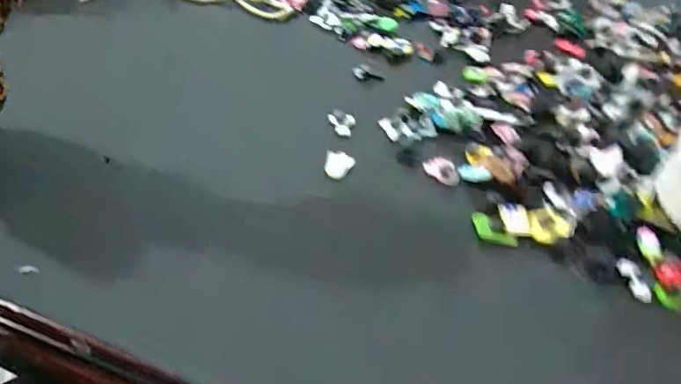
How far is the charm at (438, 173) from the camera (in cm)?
41.0
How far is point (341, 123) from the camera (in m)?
0.441
